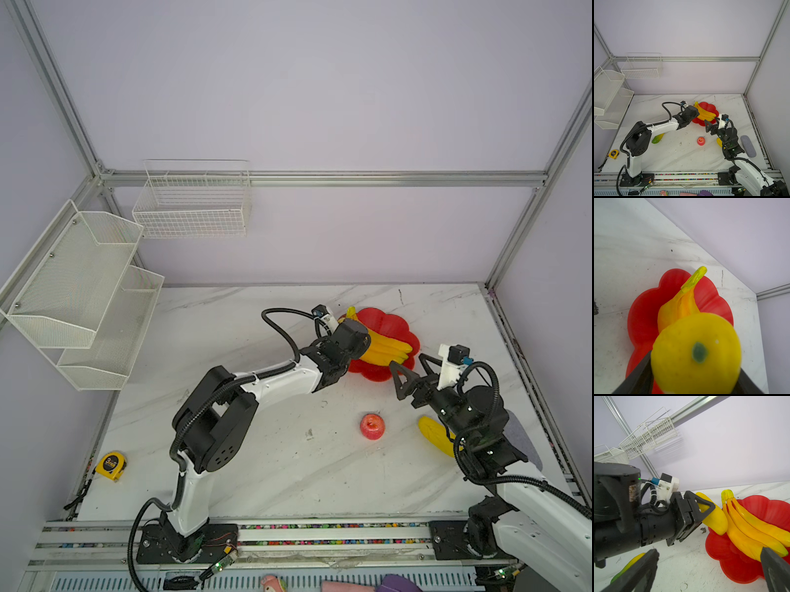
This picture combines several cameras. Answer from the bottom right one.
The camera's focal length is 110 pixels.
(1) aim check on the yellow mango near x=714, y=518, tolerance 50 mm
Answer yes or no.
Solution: no
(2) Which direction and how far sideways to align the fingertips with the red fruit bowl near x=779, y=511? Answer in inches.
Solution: 8.2 right
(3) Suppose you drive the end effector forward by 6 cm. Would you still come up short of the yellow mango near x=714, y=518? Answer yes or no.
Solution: yes
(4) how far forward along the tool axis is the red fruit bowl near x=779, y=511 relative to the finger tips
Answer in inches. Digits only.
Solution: 7.7
